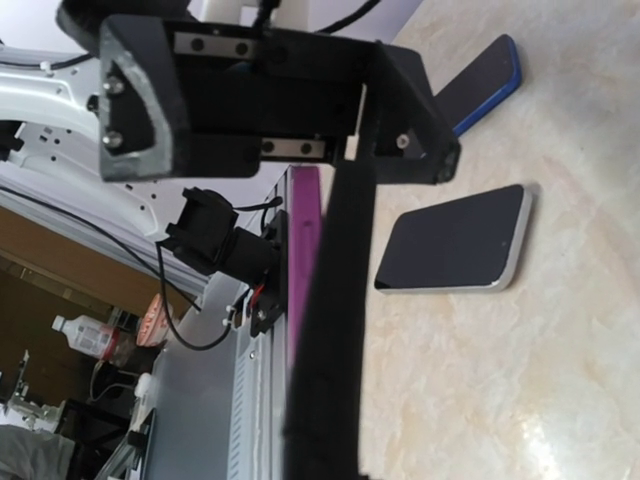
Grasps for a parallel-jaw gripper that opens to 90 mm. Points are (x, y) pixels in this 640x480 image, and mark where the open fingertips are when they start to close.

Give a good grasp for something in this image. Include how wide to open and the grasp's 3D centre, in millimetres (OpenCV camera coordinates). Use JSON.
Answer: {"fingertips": [[427, 305], [463, 191]], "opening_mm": 90, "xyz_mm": [94, 4, 358]}

